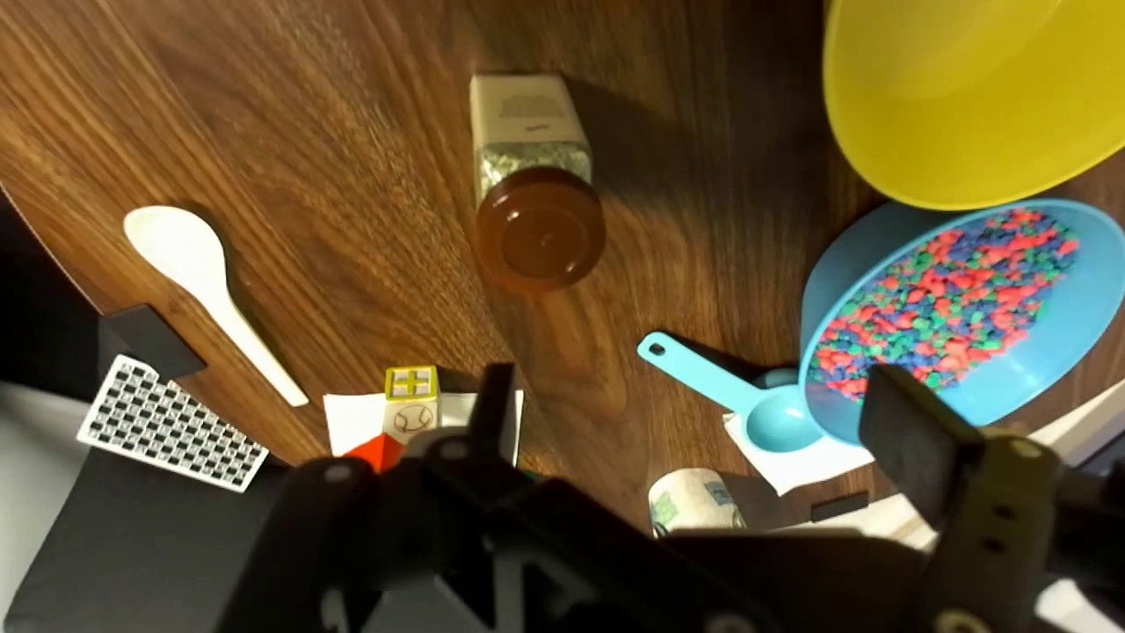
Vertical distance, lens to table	29.1 centimetres
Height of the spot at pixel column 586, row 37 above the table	0.0 centimetres
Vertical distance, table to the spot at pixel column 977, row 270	4.3 centimetres
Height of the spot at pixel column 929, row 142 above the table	3.4 centimetres
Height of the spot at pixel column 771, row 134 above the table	0.0 centimetres
